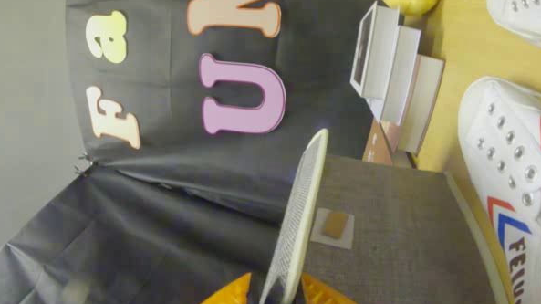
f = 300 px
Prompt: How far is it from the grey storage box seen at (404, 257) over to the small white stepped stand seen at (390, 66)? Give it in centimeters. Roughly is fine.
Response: 35

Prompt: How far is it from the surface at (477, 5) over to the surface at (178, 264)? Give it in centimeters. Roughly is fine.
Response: 119

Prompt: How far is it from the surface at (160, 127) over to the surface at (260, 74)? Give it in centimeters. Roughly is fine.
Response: 59

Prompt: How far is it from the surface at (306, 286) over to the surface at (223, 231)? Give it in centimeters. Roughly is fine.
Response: 114

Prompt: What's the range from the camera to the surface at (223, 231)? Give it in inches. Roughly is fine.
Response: 48

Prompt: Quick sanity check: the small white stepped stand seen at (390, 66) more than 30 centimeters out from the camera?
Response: Yes

